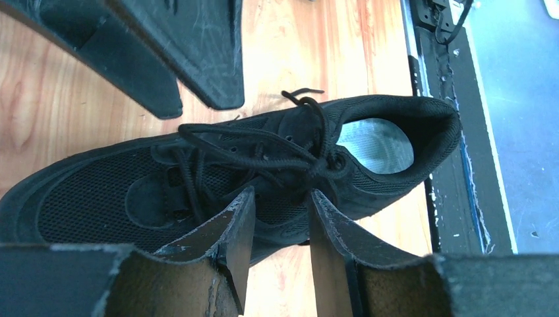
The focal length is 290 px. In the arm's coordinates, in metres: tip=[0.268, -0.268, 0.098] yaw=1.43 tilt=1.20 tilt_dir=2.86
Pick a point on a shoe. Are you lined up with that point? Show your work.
Shoe: at (132, 191)
Going straight down, the gripper lands at: (278, 196)
Offset right in the picture ≈ -0.072 m
Offset up in the picture ≈ -0.001 m
Picture right, in the arm's axes = (cos(yaw), sin(yaw)) = (cos(1.43), sin(1.43)) = (0.140, 0.990)
Picture up, in the arm's axes = (-sin(yaw), cos(yaw)) = (-0.990, 0.140)
Move = offset right · picture right + offset up · picture up = -0.072 · (0.140, 0.990) + (-0.001) · (-0.990, 0.140) = (-0.009, -0.071) m
Target = tip + move = (0.268, -0.268) + (-0.009, -0.071) = (0.259, -0.339) m
Distance to move = √((-0.009)² + (-0.071)²) = 0.072 m
Lined up (within 0.02 m)? 0.072 ≥ 0.02, so no
